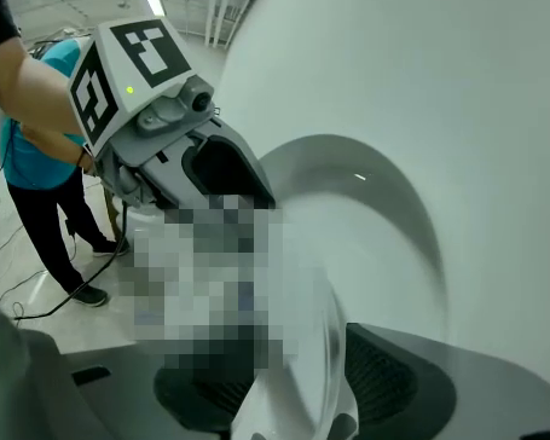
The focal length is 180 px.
Now determine: the point at (398, 316) or the point at (348, 267), which is farther from the camera?
A) the point at (348, 267) B) the point at (398, 316)
A)
If you measured straight from the point at (190, 106) to the point at (314, 200) with a ruler, what would you get?
A) 13.1 cm B) 7.4 cm
A)
What margin of depth does the point at (314, 200) have over the point at (190, 144)?
A) 6.3 cm B) 3.3 cm
B)
Work out how much farther the point at (287, 146) lies from the camera than the point at (444, 215) does.
A) 9.9 cm B) 3.6 cm C) 6.0 cm D) 16.5 cm
A)
What's the range from the camera to the point at (190, 106)?
A) 5.9 cm B) 12.8 cm C) 2.7 cm
B)
